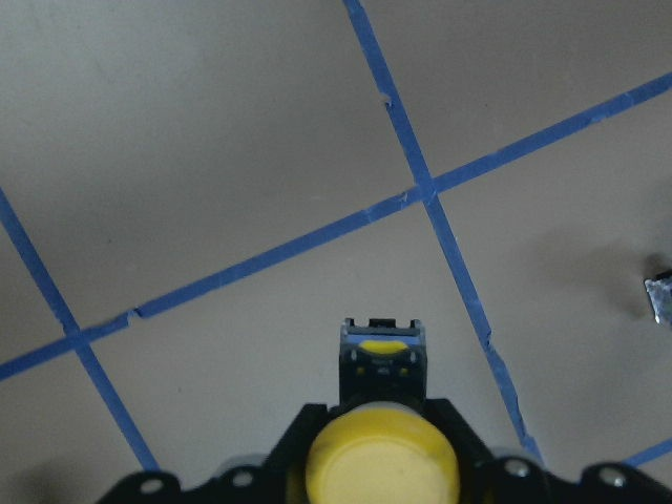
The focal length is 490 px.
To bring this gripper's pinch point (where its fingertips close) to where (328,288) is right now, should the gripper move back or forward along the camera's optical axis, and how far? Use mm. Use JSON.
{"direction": "forward", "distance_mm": 152}

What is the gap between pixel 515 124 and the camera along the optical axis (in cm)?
29.9

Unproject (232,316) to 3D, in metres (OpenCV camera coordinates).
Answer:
(-0.068, 0.041, 0.313)

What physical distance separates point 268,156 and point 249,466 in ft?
0.698

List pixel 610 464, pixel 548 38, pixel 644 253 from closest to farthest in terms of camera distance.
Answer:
1. pixel 610 464
2. pixel 548 38
3. pixel 644 253

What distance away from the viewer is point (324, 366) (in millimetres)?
322

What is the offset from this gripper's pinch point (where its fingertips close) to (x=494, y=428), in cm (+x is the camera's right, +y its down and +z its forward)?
(9.5, 6.4, 17.4)

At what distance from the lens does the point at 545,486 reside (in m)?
0.106

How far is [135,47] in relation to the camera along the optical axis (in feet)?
0.928

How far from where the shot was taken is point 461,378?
0.327m

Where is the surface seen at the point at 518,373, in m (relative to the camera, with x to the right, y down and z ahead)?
(0.121, 0.081, 0.328)

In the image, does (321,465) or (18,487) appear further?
(18,487)

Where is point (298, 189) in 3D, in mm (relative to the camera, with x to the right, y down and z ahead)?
(-24, -39, 301)

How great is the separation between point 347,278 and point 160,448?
171mm

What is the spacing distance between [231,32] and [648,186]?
27.4cm

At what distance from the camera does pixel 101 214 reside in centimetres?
29.9

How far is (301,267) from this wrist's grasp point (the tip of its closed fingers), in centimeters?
16.1

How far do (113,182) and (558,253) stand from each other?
281 mm

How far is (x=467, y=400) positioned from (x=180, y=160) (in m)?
0.243

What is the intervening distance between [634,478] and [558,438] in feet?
0.863

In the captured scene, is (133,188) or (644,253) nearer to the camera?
(133,188)

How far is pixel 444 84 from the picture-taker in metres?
0.293

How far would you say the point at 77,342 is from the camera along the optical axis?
1.023 ft

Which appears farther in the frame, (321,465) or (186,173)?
(186,173)

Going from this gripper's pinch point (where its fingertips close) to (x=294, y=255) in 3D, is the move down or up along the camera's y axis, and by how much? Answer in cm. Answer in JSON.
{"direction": "up", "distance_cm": 5.5}

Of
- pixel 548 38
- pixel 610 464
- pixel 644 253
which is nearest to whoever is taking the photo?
pixel 610 464

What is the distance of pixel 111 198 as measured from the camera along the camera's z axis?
0.297 meters
